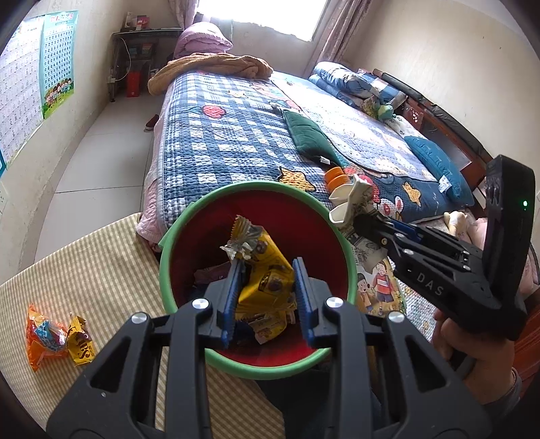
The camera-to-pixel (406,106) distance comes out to 159 centimetres.
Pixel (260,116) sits 69 centimetres from the camera.
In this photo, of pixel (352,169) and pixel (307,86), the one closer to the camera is pixel (352,169).
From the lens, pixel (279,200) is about 30 centimetres away.
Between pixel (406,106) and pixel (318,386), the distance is 235 centimetres.
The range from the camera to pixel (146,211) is 32 centimetres.
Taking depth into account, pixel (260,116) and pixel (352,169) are 37 centimetres apart.
